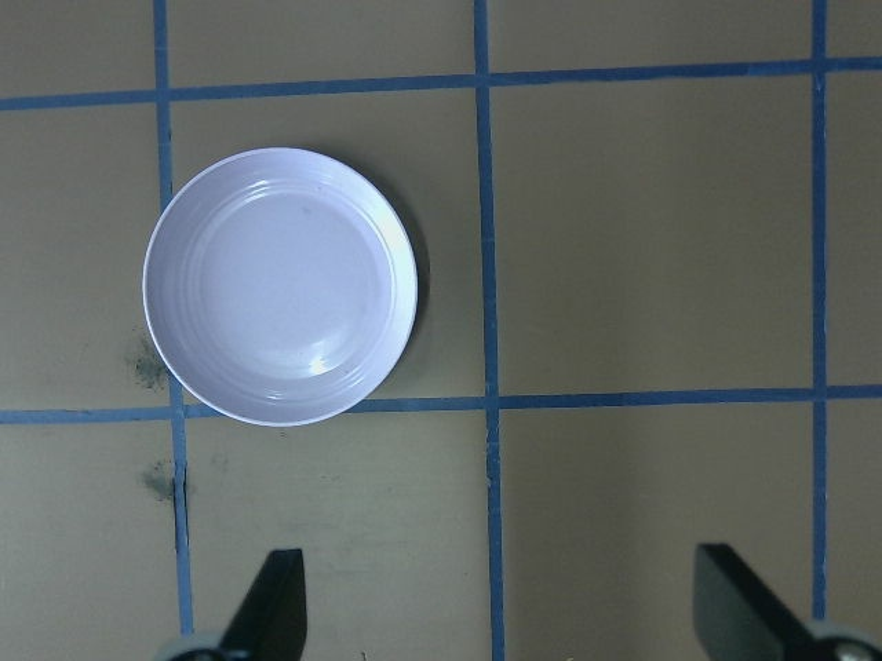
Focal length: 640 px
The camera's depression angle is 86 deg.
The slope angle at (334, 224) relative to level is 3 deg.
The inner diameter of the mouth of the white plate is 18 centimeters.
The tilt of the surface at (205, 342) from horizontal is 25 deg.
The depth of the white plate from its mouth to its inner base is 2 centimeters.
